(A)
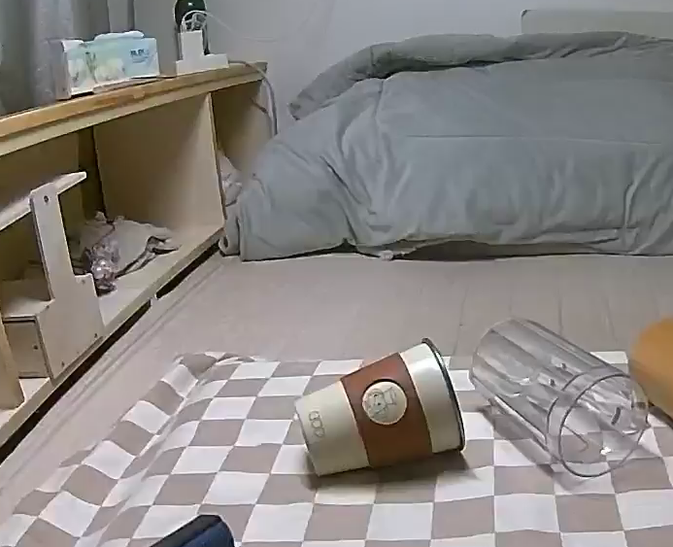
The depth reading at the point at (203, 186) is 52 inches.
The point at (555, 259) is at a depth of 44 inches.
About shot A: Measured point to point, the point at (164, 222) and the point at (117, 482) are 33 inches apart.
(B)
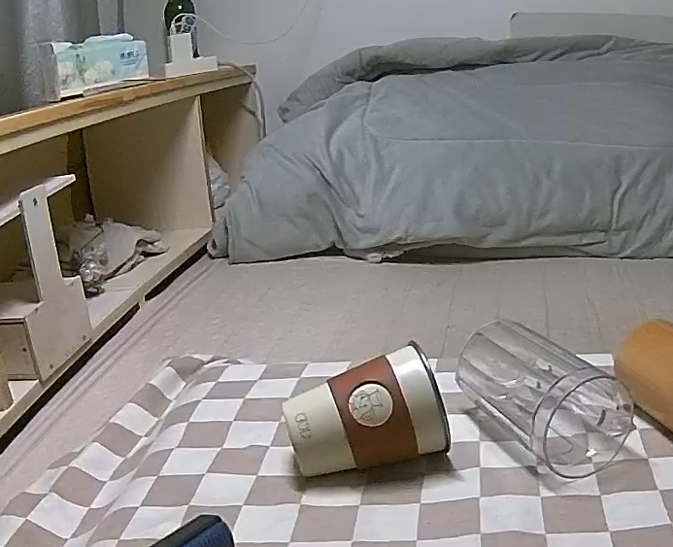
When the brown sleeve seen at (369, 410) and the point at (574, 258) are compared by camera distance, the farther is the point at (574, 258).
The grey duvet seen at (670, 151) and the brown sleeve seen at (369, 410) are 36 inches apart.
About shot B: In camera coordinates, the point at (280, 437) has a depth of 22 inches.
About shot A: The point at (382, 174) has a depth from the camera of 47 inches.
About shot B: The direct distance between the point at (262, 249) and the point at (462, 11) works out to 28 inches.
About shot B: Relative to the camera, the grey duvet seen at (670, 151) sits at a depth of 45 inches.
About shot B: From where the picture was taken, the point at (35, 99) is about 51 inches away.
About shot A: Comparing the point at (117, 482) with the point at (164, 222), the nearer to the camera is the point at (117, 482).
